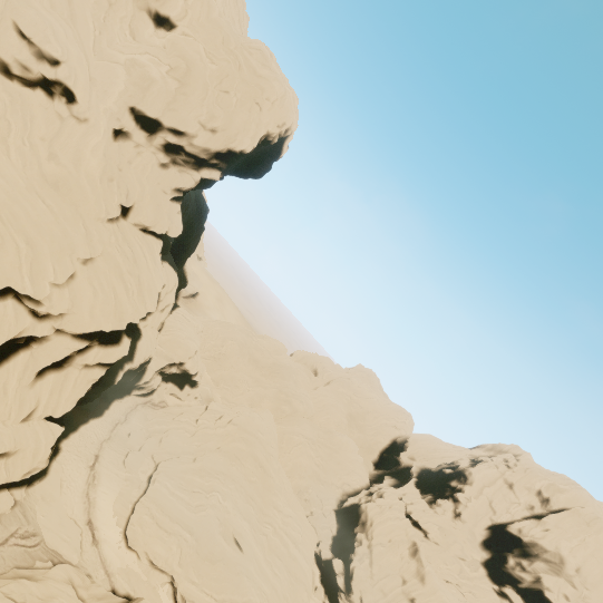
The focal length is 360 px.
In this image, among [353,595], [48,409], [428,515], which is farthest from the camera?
[428,515]

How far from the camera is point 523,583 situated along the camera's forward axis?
2124 inches

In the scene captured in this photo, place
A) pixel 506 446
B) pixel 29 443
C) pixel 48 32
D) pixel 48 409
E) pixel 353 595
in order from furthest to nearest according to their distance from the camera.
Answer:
pixel 506 446 > pixel 353 595 > pixel 48 409 > pixel 29 443 > pixel 48 32

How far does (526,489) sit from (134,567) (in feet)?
173

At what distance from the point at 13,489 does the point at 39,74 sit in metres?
32.5

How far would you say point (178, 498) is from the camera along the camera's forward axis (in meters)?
37.8

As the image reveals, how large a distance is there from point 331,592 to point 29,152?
70.4 m

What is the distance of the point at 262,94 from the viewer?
34.5 meters

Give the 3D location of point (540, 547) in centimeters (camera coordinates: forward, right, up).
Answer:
(5096, 3192, -3313)

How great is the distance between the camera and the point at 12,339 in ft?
77.3

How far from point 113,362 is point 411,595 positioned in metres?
50.8

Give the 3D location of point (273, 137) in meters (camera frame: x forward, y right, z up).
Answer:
(38.05, -3.12, 17.76)

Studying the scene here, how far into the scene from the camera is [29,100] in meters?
25.0

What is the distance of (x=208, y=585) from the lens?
35542 millimetres

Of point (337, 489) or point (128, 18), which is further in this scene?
point (337, 489)

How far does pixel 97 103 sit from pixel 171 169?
7803mm

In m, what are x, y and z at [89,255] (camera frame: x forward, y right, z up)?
(26.46, -16.37, 3.54)

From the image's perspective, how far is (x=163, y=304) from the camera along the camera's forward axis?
43332 mm

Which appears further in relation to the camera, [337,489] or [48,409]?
[337,489]

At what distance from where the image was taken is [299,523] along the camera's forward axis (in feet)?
152

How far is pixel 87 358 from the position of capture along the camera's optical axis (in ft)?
94.2

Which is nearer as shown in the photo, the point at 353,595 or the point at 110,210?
the point at 110,210

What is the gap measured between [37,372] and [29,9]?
26.0m
